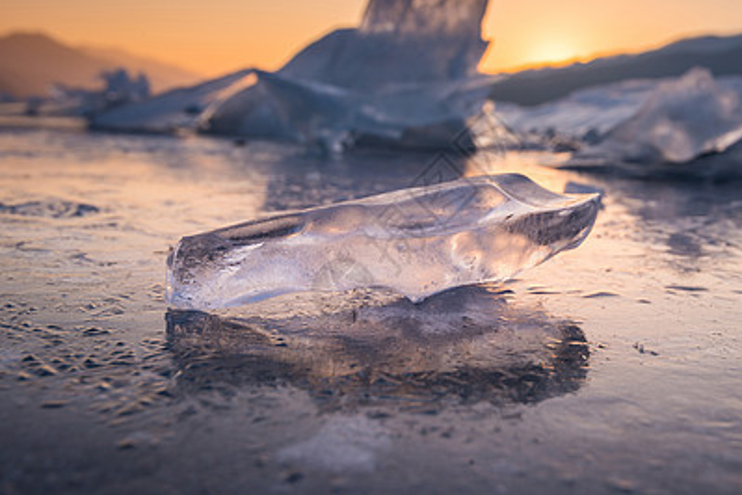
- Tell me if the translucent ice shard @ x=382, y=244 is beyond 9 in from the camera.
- yes
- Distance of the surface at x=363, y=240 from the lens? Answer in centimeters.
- Close to 56.7 cm.
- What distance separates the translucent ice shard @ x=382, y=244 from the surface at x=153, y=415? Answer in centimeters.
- My estimate is 20.4 cm.
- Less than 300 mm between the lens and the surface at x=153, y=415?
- no
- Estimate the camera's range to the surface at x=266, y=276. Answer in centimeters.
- 55.7 cm.
